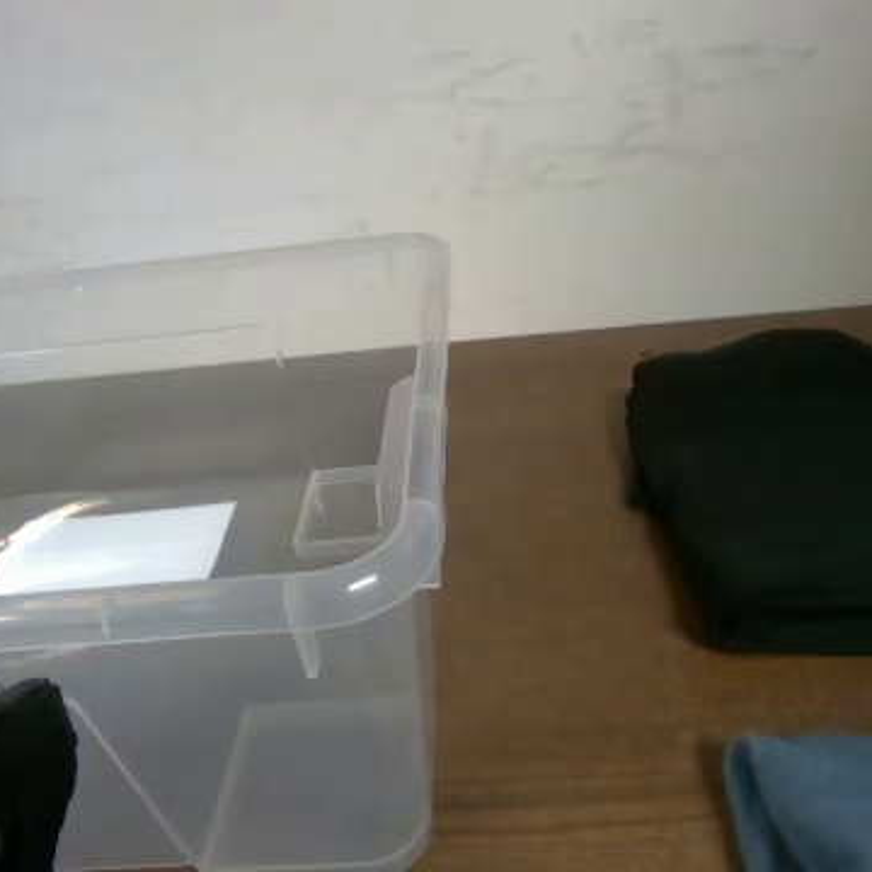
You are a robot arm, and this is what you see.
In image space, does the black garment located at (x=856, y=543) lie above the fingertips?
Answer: Yes.
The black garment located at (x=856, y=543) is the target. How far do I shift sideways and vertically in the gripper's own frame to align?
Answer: Move the gripper 168 millimetres to the right and 104 millimetres down.
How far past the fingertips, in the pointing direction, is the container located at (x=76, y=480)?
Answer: The container located at (x=76, y=480): 352 millimetres.
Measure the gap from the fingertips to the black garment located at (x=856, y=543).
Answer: My estimate: 283 millimetres.
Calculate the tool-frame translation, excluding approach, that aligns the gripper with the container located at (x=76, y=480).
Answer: The sideways and vertical offset from the gripper's axis to the container located at (x=76, y=480) is 228 millimetres to the left and 155 millimetres down.
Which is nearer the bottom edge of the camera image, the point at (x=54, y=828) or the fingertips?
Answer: The point at (x=54, y=828) is nearer the bottom of the camera image than the fingertips.
